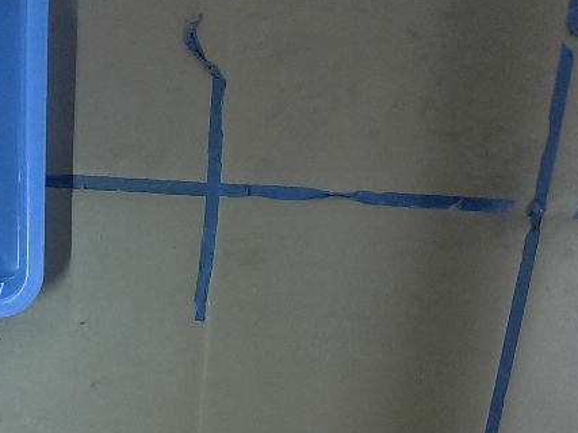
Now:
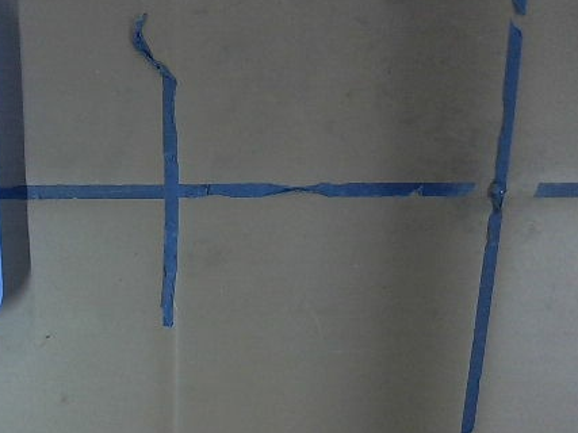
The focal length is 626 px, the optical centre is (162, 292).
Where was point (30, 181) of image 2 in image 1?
[77, 171]
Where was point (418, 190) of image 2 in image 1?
[457, 204]
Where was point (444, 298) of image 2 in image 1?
[475, 312]
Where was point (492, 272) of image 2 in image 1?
[525, 290]
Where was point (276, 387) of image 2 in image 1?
[302, 388]
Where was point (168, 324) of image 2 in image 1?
[200, 319]
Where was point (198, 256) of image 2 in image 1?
[234, 254]
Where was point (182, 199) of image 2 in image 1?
[222, 198]
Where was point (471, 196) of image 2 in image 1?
[510, 213]
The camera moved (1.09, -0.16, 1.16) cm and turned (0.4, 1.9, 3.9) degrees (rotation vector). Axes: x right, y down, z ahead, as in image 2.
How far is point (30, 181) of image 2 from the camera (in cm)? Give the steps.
Same point in image 1: (77, 171)
Lens distortion: small
With the camera's turn undone = (77, 171) rotated by (-0.4, -1.9, -3.9) degrees = (48, 182)
Disparity in x = 48 - 30 = 18 px
Pixels from centre = 48 - 162 = -114 px
Depth = (focal length * move right - pixels from centre * move ahead) / disparity = (626 * 1.09 - (-114) * 1.16) / 18 = (682.34 - (-132.24)) / 18 = 814.58 / 18 = 45.3 cm
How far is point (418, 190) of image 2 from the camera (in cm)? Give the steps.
Same point in image 1: (457, 204)
Lens distortion: small
With the camera's turn undone = (457, 204) rotated by (-0.4, -1.9, -3.9) degrees = (425, 191)
Disparity in x = 425 - 418 = 7 px, too small to triangulate
Depth: about 45.6 cm
